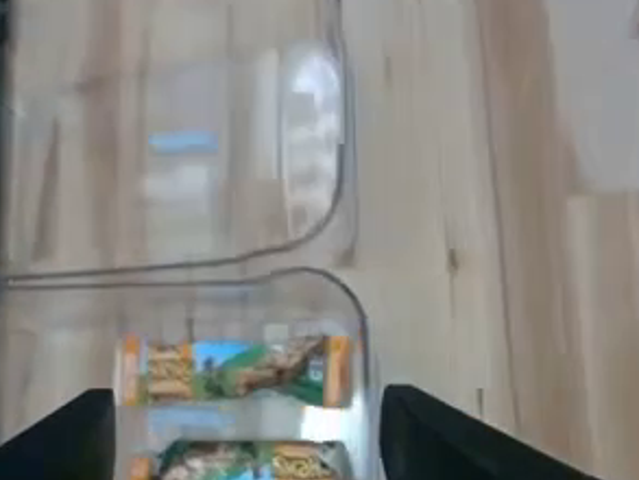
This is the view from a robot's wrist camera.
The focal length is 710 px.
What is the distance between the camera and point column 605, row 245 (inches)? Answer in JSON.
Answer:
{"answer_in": 15.5}
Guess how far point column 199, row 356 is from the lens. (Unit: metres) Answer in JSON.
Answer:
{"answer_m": 0.402}
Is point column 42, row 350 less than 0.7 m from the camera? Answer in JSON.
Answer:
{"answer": true}
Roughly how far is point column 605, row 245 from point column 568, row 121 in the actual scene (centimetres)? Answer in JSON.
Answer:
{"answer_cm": 7.1}
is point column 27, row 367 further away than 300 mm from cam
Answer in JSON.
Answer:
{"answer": true}
